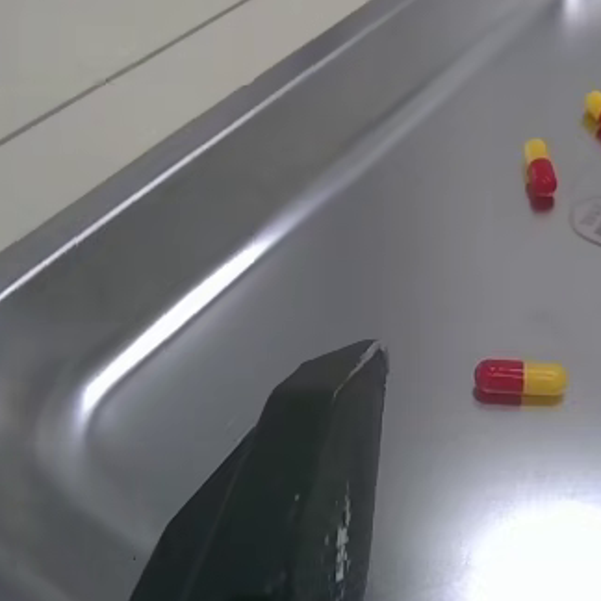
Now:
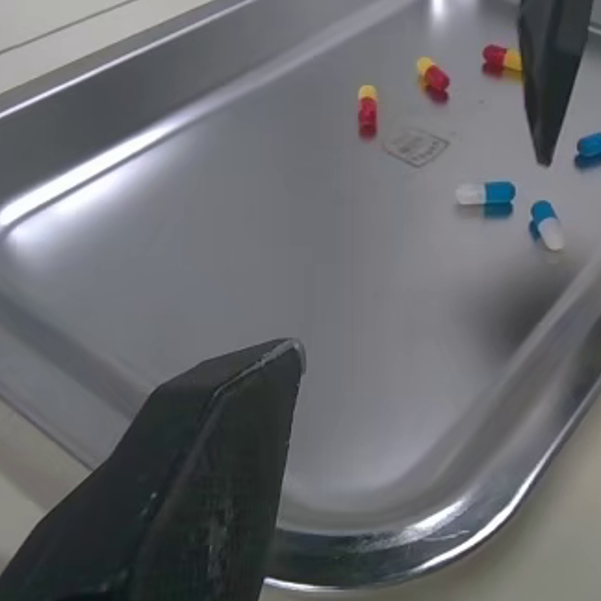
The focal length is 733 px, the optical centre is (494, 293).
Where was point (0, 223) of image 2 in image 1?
[86, 407]
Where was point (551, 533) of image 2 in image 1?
out of view
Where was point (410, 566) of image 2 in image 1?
out of view
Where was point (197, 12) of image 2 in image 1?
[304, 54]
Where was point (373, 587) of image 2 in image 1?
out of view
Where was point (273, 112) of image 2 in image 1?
[415, 184]
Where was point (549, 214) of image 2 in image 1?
out of view
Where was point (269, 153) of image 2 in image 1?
[426, 250]
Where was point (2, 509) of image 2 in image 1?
out of view
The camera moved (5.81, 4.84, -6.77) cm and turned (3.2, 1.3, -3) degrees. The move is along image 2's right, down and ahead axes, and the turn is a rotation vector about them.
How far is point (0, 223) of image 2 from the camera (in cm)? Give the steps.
In image 1: (86, 407)
Lens distortion: too large to triangulate
Estimated depth ≈ 22.1 cm
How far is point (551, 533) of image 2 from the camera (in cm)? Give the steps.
In image 1: out of view, so can't triangulate
Estimated depth ≈ 16.8 cm
